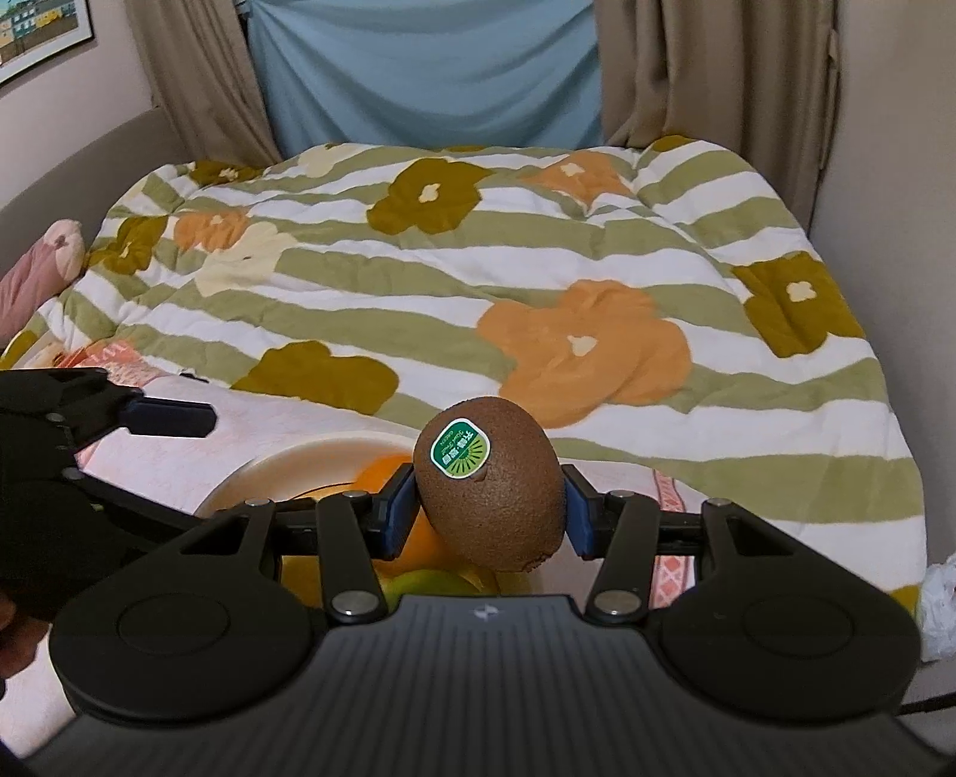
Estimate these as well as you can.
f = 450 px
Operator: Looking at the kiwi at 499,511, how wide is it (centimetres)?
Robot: 4.2
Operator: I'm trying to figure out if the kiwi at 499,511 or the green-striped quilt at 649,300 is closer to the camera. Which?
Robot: kiwi
